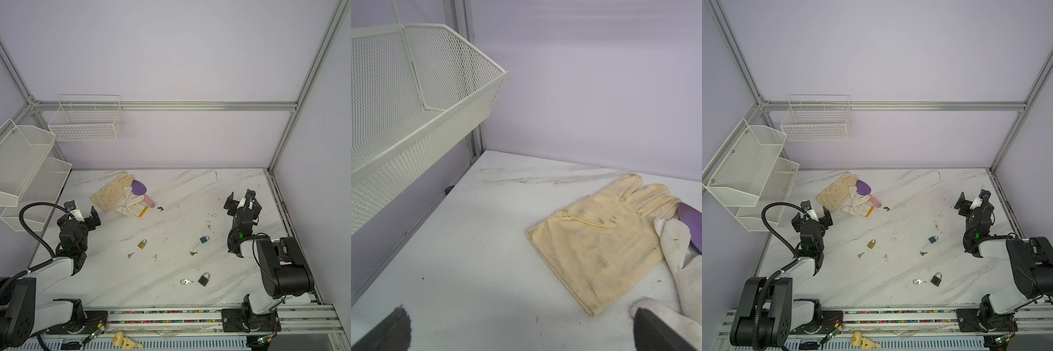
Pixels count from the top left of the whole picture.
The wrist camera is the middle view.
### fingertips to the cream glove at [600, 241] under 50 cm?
yes

